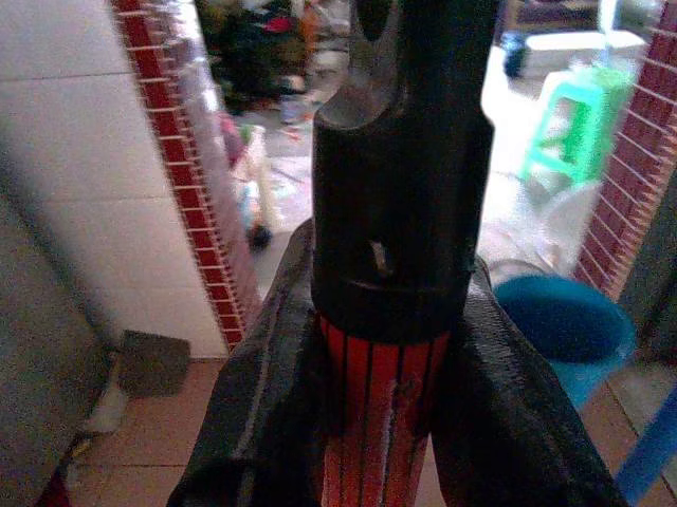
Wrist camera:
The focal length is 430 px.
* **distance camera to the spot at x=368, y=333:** 60 mm
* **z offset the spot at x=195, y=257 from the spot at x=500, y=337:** 784 mm
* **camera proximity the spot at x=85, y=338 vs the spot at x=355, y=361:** the spot at x=355, y=361
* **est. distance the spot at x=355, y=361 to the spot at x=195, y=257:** 837 mm
